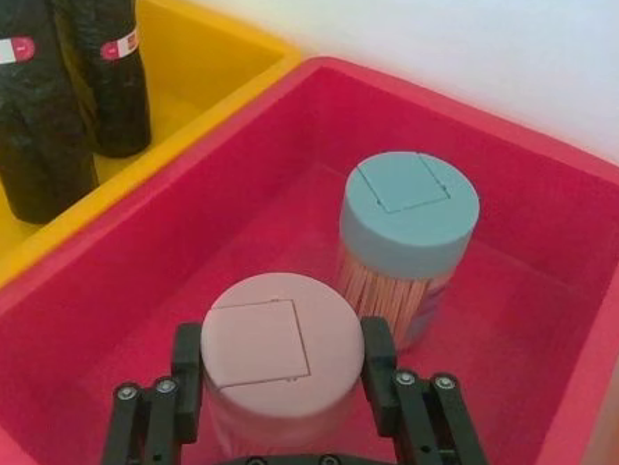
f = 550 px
Which has the larger depth value, the spot at pixel (81,29) or the spot at pixel (128,416)?
Answer:
The spot at pixel (81,29)
From the camera, how far is the spot at pixel (138,325) in inches?
Answer:
9.8 inches
Is the spot at pixel (306,190) more distant from the camera than 7.4 inches? Reply YES or NO.
Answer:
YES
What's the distance from my viewpoint to the spot at pixel (116,383) in inches?
Answer:
9.2 inches
camera to the spot at pixel (589,36) distance pls
Measure in inches.
Answer:
9.5 inches
